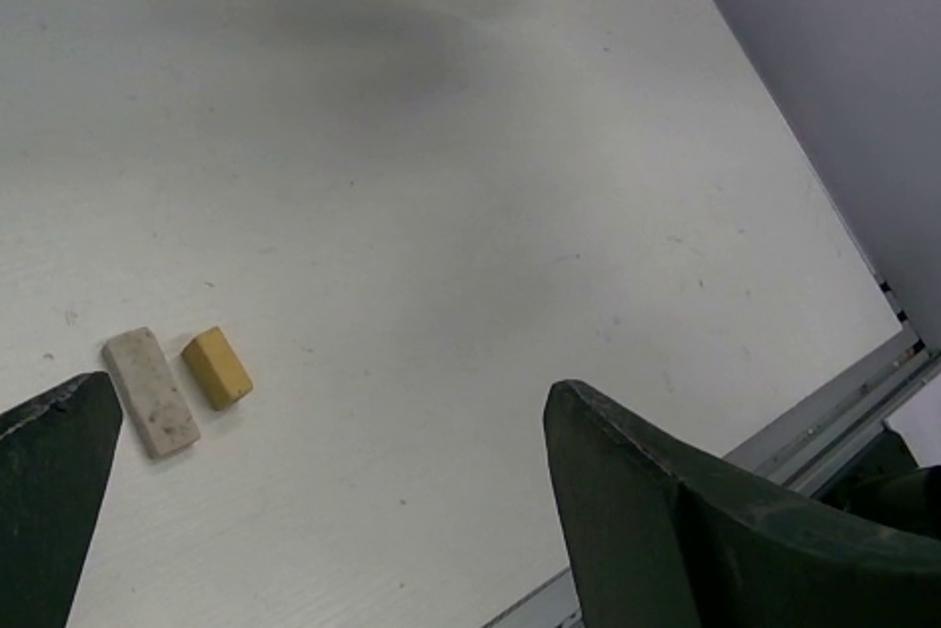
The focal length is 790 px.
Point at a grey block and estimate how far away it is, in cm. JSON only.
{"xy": [151, 390], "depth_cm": 33.0}
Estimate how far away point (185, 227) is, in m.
0.378
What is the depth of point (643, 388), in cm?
48.8
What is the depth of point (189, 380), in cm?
35.1
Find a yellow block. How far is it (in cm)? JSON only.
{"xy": [215, 364], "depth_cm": 33.8}
